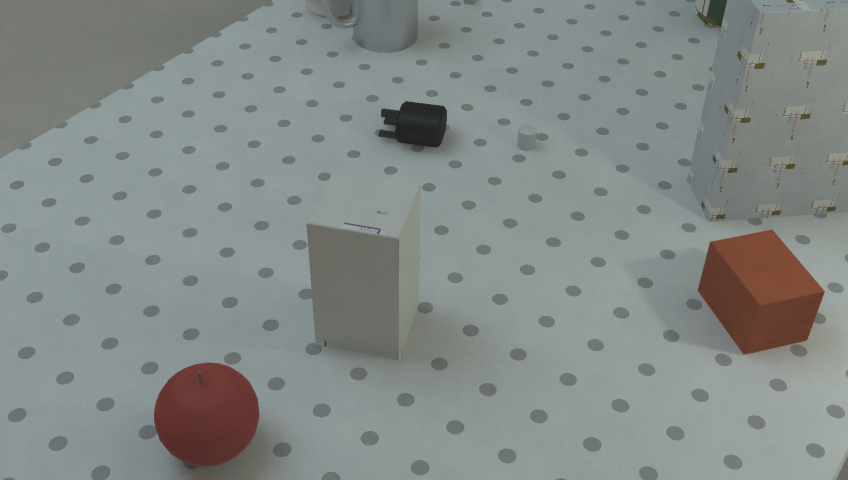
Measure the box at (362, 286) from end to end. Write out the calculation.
Real size ≈ 14.0 cm
Endpoints: (361, 352), (364, 176)
Size in the image = √((364 − 361)² + (352 − 176)²) = 176 px
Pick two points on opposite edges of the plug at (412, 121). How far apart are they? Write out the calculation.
Real size ≈ 4.1 cm
Endpoints: (410, 143), (415, 102)
Size in the image = √((415 − 410)² + (143 − 102)²) = 41 px
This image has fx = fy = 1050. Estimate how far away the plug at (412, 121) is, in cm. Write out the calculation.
Distance from the camera = focal length × real size / size in the image = 1050 × 4.1 / 41 = 105.0 cm
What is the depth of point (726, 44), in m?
0.883
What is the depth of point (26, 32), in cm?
297.8
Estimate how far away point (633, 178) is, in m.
1.001
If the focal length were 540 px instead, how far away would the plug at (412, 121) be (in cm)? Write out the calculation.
Distance from the camera = focal length × real size / size in the image = 540 × 4.1 / 41 = 54.0 cm
